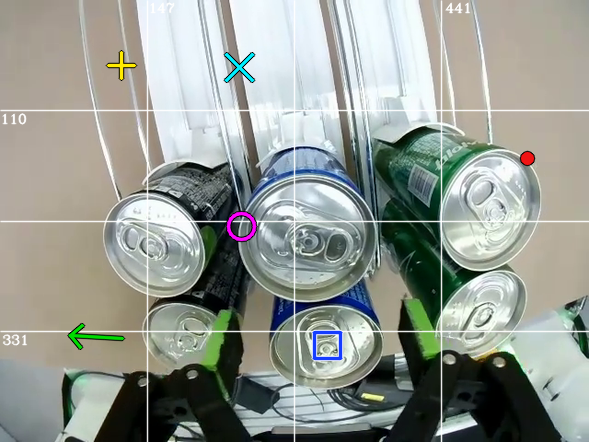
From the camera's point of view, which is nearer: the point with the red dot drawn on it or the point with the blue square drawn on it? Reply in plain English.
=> The point with the red dot drawn on it and the point with the blue square drawn on it differ in depth, and the closer of them is the point with the blue square drawn on it.
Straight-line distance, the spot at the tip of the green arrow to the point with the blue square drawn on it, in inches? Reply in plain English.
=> In the real scene, the spot at the tip of the green arrow and the point with the blue square drawn on it are separated by 14.0 in, point to point.
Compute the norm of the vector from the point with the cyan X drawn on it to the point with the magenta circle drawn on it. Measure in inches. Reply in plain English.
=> The point with the cyan X drawn on it and the point with the magenta circle drawn on it sit about 6.1 in from each other.
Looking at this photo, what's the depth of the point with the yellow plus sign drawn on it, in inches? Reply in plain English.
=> In camera coordinates, the point with the yellow plus sign drawn on it has a depth of 8.8 in.
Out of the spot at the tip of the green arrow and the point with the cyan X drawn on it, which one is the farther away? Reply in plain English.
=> Of the two, the spot at the tip of the green arrow and the point with the cyan X drawn on it, the farther is the spot at the tip of the green arrow.
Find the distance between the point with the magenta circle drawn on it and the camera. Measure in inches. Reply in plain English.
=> The camera sees the point with the magenta circle drawn on it at a depth of 4.8 in.
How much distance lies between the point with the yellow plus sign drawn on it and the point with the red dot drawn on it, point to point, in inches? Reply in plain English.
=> The distance separating the point with the yellow plus sign drawn on it and the point with the red dot drawn on it is roughly 14.2 in.
